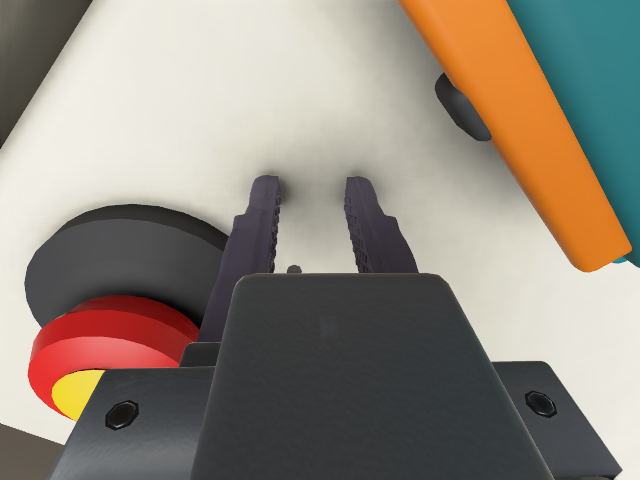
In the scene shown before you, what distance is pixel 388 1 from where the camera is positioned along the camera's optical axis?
0.13 metres

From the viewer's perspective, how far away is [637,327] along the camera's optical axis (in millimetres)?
236

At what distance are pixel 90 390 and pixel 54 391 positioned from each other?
18mm

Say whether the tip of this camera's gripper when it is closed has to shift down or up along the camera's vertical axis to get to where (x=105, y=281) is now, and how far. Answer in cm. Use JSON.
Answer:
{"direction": "down", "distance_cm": 4.1}

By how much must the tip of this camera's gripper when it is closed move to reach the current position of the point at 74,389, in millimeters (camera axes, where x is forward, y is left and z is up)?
(-29, 92, -80)

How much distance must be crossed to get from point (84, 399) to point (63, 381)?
0.035 feet

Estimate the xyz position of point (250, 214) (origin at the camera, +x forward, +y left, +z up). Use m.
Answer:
(0.128, 0.025, 0.009)

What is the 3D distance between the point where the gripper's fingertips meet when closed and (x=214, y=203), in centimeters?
4.7

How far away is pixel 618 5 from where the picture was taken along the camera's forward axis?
0.223 feet

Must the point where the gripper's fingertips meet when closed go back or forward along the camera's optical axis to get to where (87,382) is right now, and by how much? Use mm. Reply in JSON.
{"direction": "back", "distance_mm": 30}

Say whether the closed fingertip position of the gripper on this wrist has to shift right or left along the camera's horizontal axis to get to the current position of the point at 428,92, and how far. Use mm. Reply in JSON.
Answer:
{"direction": "right", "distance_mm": 48}

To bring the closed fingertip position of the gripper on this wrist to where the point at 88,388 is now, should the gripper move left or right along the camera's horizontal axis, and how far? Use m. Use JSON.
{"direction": "left", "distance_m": 0.086}

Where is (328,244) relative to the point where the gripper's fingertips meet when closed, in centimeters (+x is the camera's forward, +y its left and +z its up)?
(2.0, -0.8, -2.5)

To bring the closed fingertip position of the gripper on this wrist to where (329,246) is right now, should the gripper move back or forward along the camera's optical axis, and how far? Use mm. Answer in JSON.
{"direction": "forward", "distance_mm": 20}

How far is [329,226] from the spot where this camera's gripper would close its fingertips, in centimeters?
2.2

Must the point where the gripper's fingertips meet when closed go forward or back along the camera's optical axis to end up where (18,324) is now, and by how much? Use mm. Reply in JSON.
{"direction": "forward", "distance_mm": 40}

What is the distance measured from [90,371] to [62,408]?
1.07 inches

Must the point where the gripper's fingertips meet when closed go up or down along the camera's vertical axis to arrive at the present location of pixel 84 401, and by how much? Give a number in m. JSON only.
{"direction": "down", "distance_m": 0.086}

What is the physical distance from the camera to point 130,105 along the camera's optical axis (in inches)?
5.66

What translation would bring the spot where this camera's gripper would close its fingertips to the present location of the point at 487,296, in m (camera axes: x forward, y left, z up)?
(0.046, -0.104, -0.056)
